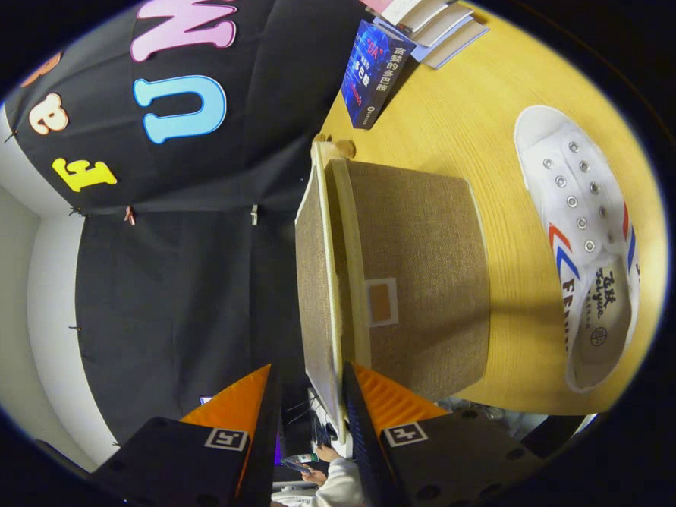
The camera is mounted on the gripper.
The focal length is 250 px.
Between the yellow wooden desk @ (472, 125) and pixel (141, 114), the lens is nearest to the yellow wooden desk @ (472, 125).
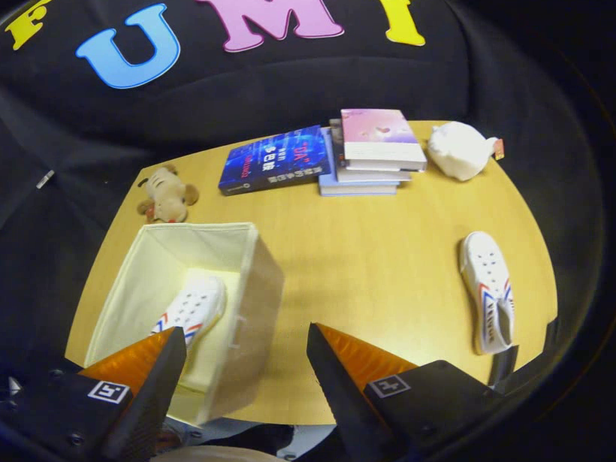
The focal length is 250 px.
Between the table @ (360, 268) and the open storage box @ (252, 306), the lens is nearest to the open storage box.
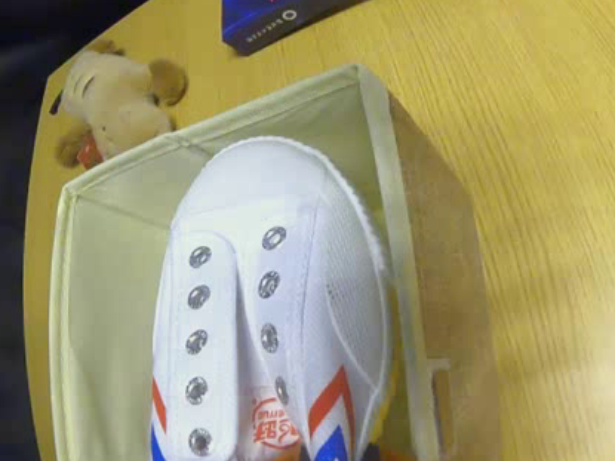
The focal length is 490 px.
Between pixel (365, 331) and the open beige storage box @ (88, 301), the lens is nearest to pixel (365, 331).
